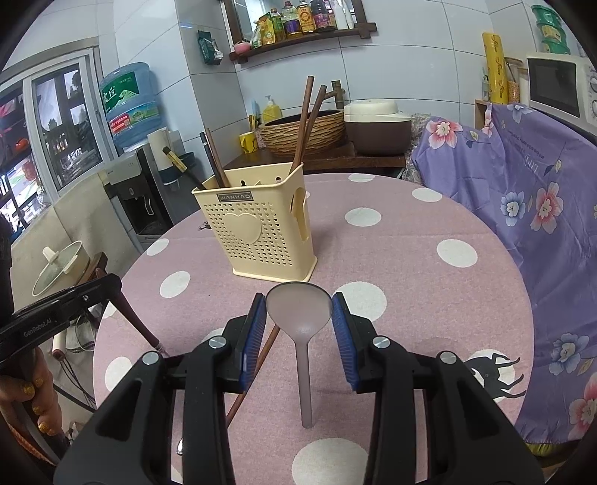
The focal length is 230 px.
please estimate depth for the surface at (356, 400)
Options: 17.9 centimetres | 5.3 centimetres | 9.7 centimetres
Answer:
17.9 centimetres
distance from camera to the surface at (133, 280)?
Options: 41.3 centimetres | 21.7 centimetres
Answer:
41.3 centimetres
how far away is the surface at (342, 149) from the camera in this shot
Options: 160.6 centimetres | 83.7 centimetres
Answer:
83.7 centimetres
Relative to the surface at (312, 256), how far back does the surface at (335, 126) sit?
Options: 64.3 centimetres | 44.9 centimetres
Answer:
44.9 centimetres
Which is more close to camera, the surface at (382, 126) or the surface at (265, 82)?
Options: the surface at (265, 82) | the surface at (382, 126)
Answer:
the surface at (382, 126)
I need the actual distance from the surface at (312, 256) to the surface at (265, 82), not the on-screen one.
Options: 59.8 centimetres | 114.6 centimetres
Answer:
114.6 centimetres
